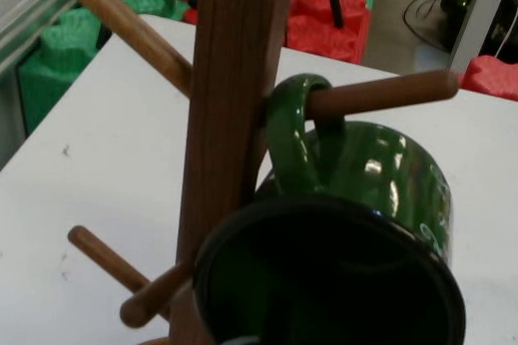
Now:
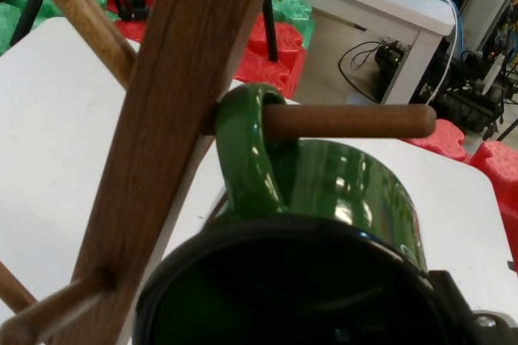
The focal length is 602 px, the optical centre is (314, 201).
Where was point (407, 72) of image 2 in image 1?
[477, 17]
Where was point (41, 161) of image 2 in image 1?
[142, 153]
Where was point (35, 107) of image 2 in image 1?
[129, 104]
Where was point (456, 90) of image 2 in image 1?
out of view
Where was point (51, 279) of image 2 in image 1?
[166, 260]
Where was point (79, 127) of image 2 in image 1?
[170, 118]
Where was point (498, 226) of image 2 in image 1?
out of view
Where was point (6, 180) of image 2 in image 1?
[115, 175]
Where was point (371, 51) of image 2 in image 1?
out of view
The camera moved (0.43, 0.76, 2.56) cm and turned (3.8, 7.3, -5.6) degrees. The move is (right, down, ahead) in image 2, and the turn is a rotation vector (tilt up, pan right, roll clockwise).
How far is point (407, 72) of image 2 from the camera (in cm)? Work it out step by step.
In image 1: (477, 17)
Lens distortion: small
With the camera's turn undone = (477, 17) rotated by (-3.8, -7.3, 5.6) degrees = (409, 76)
Parallax in y = 76 - 72 = 4 px, too small to triangulate
Depth ≈ 134.3 cm
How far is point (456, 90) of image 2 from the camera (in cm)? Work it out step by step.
In image 1: out of view, so can't triangulate
Depth ≈ 209.4 cm
